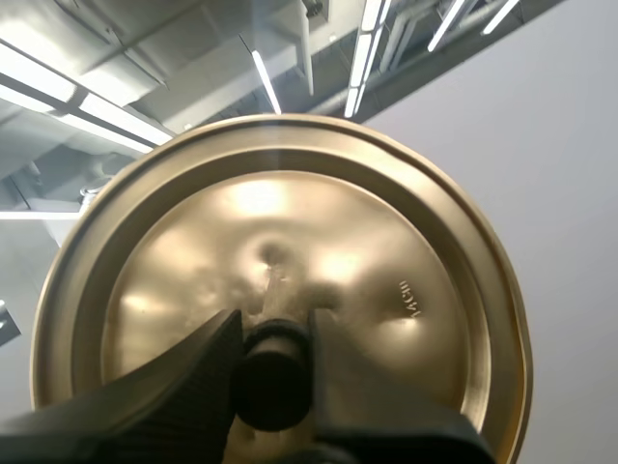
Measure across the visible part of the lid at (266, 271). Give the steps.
Real span ~ 16.2 cm
Opposite edges: (63, 247), (522, 302)
Span in pixels = sqrt((522 - 63)**2 + (302 - 247)**2) = 462 px
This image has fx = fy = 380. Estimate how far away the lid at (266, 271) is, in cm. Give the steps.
Depth = focal length * real span / span in pixels = 380 * 16.2 / 462 = 13.3 cm
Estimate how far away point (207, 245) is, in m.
0.139
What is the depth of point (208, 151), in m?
0.136
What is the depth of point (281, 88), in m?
3.479
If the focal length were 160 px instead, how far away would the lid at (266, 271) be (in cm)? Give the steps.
Depth = focal length * real span / span in pixels = 160 * 16.2 / 462 = 5.6 cm
